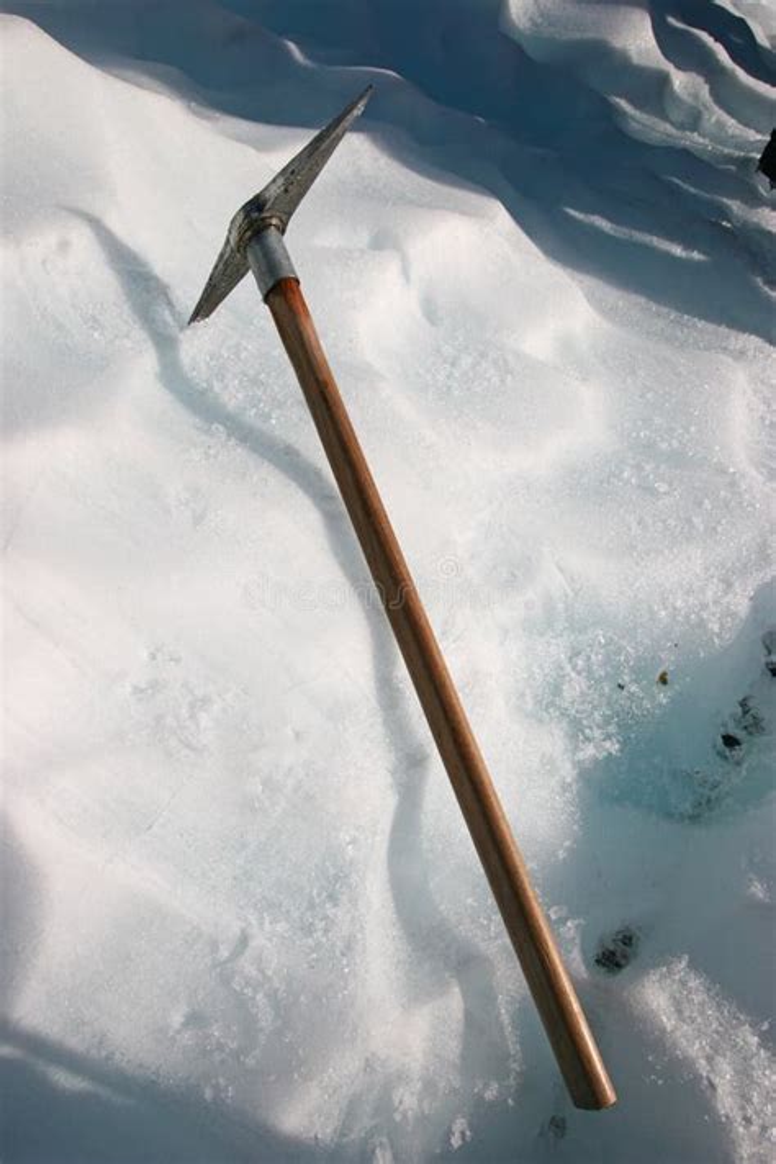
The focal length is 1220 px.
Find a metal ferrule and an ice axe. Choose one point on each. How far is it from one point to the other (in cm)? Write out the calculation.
Metal ferrule: at (269, 259), depth ≈ 117.3 cm
Ice axe: at (403, 601), depth ≈ 110.4 cm
Difference across the image ≈ 35.1 cm
Depth difference = 117.3 − 110.4 = 6.9 cm
Total distance = √(difference across the image² + depth difference²) = √(35.1² + 6.9²) = 35.8 cm
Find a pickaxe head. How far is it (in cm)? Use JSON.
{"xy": [272, 208], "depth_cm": 118.6}
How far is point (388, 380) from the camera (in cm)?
129.8
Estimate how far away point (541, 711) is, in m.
1.205
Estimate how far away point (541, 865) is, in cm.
115.5
